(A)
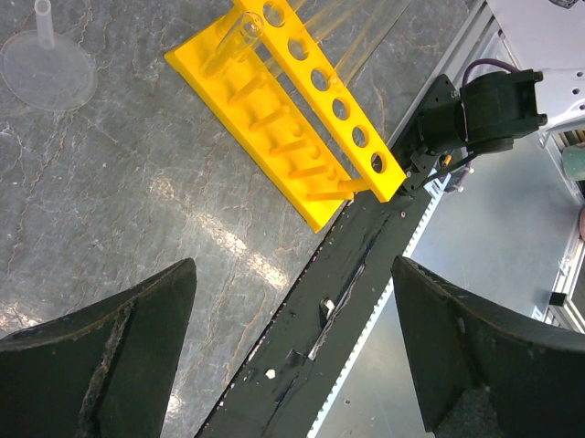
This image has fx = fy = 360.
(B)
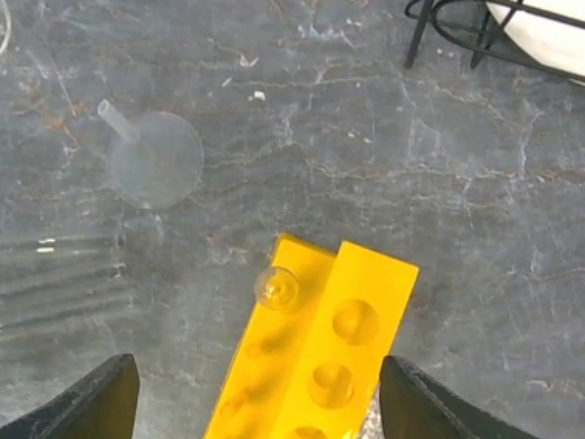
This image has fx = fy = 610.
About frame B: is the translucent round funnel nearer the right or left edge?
left
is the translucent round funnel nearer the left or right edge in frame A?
left
